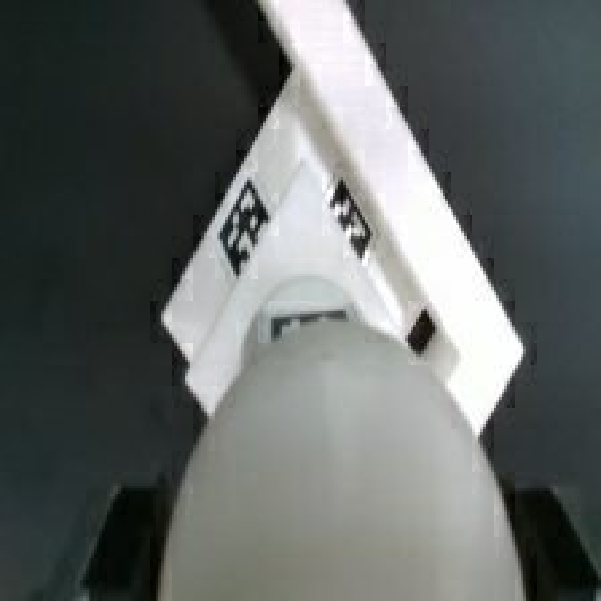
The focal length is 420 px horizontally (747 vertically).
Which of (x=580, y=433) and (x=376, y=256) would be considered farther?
(x=580, y=433)

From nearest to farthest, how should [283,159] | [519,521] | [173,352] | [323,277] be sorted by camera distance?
[519,521] < [323,277] < [283,159] < [173,352]

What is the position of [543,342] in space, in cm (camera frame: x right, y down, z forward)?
(11.8, 1.3, 21.1)

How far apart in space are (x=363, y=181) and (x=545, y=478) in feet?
0.449

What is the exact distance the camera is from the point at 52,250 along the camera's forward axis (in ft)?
0.628

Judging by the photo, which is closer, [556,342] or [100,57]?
[100,57]

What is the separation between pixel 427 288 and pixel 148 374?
0.129m

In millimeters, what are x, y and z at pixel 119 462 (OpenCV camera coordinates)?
(-89, 45, 203)

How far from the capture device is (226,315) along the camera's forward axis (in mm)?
136

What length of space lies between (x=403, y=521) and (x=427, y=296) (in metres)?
0.120

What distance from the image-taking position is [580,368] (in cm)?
21.3

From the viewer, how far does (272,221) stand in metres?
0.136

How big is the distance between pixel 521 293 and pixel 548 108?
50mm

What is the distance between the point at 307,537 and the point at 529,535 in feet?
0.150

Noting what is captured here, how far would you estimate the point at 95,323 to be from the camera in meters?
0.196

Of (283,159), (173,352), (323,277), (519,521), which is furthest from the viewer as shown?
(173,352)

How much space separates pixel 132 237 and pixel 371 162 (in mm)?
109

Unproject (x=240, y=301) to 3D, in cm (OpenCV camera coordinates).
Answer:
(-2.1, 0.1, 13.6)

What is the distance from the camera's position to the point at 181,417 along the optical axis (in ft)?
0.666

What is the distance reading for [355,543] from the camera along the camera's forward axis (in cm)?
6.2

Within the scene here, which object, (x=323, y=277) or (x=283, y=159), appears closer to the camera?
(x=323, y=277)

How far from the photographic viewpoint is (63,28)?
18.2cm

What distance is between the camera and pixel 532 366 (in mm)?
211
